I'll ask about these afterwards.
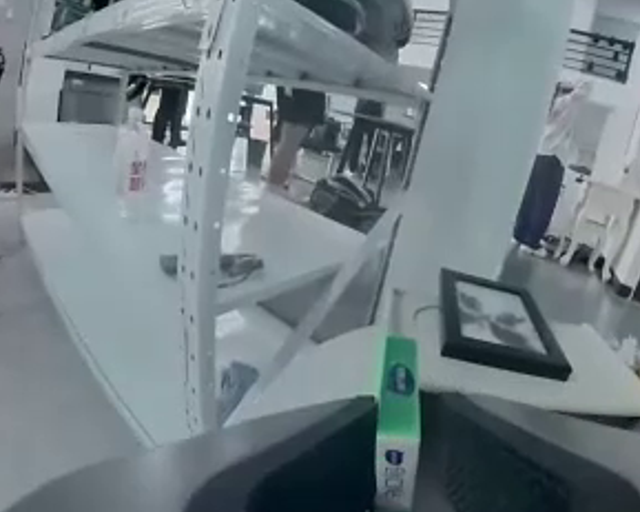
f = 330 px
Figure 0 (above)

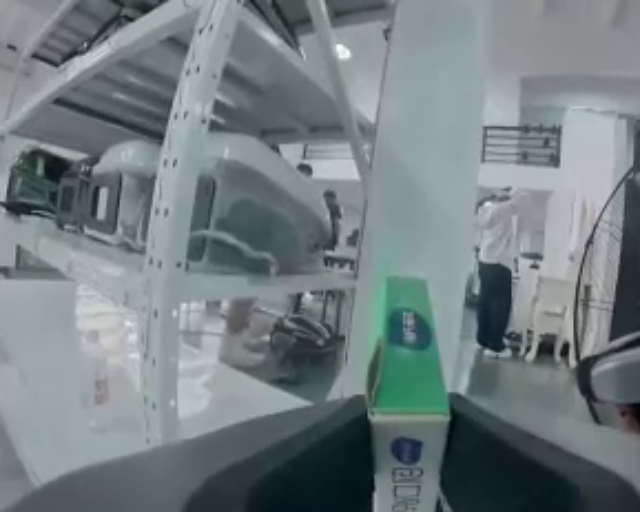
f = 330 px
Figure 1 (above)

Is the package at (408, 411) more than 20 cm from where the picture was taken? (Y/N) N
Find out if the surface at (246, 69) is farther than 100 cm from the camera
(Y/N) N
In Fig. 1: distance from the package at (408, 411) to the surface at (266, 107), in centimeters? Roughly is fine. 92 cm
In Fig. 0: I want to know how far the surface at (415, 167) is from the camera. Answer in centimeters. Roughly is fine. 65 cm
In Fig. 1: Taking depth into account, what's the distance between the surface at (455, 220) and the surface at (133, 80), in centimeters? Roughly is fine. 89 cm
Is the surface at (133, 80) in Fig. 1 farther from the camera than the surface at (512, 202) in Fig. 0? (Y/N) Y
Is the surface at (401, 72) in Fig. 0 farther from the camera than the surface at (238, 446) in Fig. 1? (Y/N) Y
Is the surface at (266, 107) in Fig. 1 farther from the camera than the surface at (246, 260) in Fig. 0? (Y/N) Y
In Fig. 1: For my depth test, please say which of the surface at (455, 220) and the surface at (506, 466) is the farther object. the surface at (455, 220)
